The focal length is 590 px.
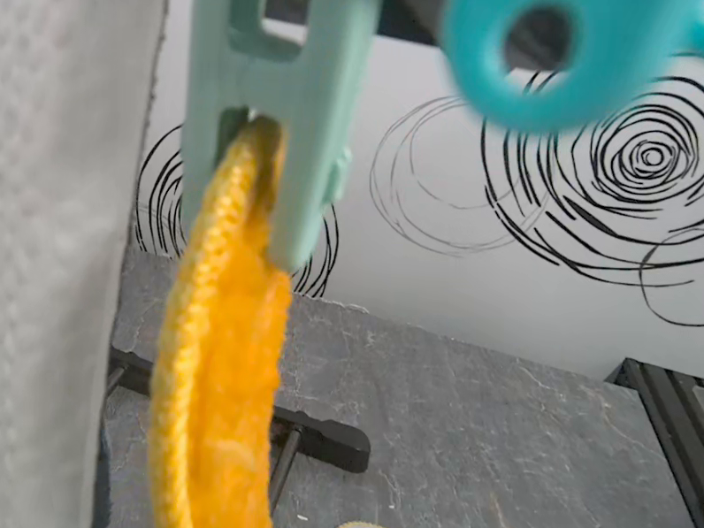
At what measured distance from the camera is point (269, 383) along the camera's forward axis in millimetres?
92

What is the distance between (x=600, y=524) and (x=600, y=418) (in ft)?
0.518

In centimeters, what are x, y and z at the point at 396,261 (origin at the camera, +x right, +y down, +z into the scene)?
(4.8, -0.5, 84.6)

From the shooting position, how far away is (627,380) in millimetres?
848

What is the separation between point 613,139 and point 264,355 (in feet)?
2.437

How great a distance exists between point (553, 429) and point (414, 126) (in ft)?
1.146

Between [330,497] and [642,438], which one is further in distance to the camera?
[642,438]

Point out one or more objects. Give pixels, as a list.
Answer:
- fuzzy orange insole (224, 372)
- white-backed insole (22, 246)

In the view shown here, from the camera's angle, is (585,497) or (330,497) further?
(585,497)

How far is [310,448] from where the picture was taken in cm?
57.3

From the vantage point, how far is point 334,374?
2.267ft

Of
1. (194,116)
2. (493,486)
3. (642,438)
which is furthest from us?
(642,438)

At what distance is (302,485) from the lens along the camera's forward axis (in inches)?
21.44

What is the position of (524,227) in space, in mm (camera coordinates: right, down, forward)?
(195, -44, 807)

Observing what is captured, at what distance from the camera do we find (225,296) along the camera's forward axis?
0.262 ft

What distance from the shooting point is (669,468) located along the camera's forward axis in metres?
0.699

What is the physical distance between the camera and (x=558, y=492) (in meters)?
0.626

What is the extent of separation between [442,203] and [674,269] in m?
0.257
